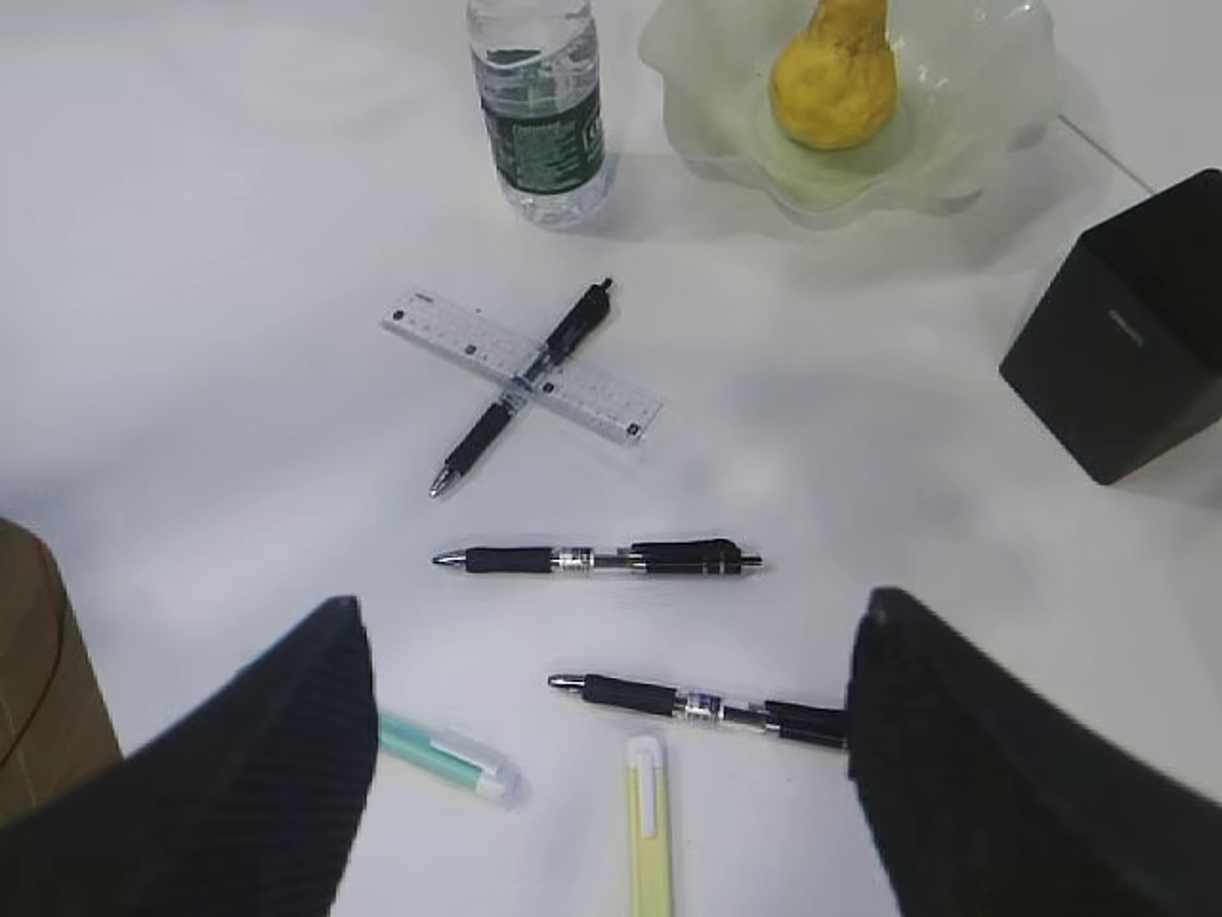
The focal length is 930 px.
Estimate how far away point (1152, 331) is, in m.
0.355
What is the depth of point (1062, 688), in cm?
38.8
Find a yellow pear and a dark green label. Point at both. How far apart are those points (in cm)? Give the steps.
Yellow pear: at (833, 86), depth ≈ 48.6 cm
Dark green label: at (548, 153), depth ≈ 46.7 cm
Difference across the image ≈ 15.1 cm
Depth difference = 48.6 - 46.7 = 1.9 cm
Total distance = sqrt(difference across the image^2 + depth difference^2) = sqrt(15.1^2 + 1.9^2) = 15.2 cm
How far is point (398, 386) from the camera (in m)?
0.475
